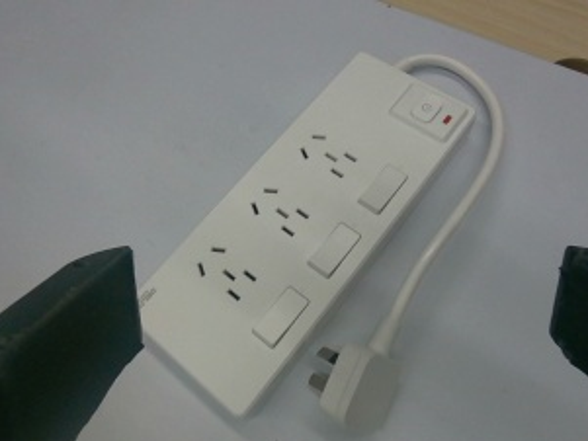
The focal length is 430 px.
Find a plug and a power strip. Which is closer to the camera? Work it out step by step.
Plug: pixel (354, 389), depth ≈ 18.2 cm
Power strip: pixel (243, 291), depth ≈ 21.7 cm
Comparison: 18.2 < 21.7
Answer: plug
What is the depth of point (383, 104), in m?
0.255
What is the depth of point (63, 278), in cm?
7.5
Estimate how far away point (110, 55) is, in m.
0.326
